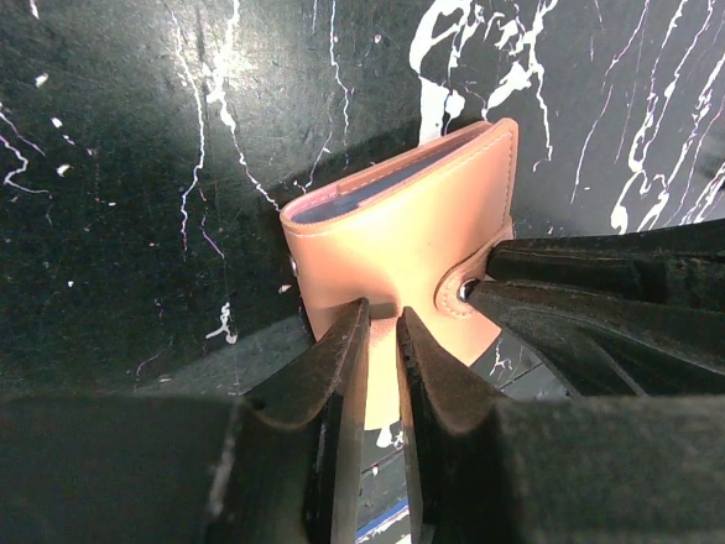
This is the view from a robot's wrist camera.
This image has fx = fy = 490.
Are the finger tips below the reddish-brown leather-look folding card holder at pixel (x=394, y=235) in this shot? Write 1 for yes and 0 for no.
1

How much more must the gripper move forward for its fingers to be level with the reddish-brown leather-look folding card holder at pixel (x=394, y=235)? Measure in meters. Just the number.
0.006

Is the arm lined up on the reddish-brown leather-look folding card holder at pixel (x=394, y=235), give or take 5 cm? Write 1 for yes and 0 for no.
1

